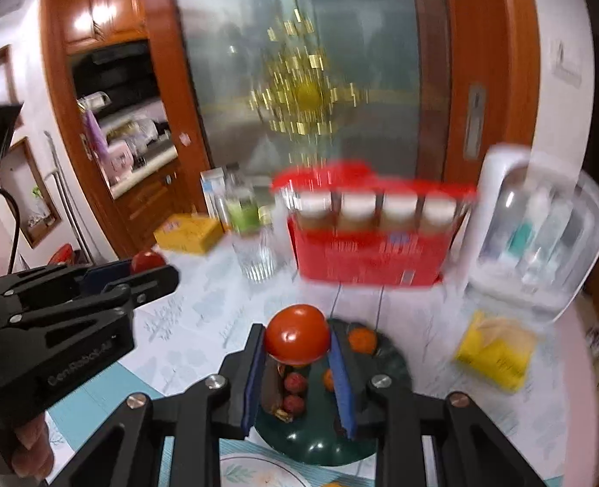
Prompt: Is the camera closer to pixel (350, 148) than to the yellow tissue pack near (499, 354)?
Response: no

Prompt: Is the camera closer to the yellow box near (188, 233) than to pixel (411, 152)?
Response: no

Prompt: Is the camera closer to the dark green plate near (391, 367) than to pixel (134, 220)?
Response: yes

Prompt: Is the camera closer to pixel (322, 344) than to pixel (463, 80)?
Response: yes

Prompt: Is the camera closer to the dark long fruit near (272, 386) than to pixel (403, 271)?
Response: yes

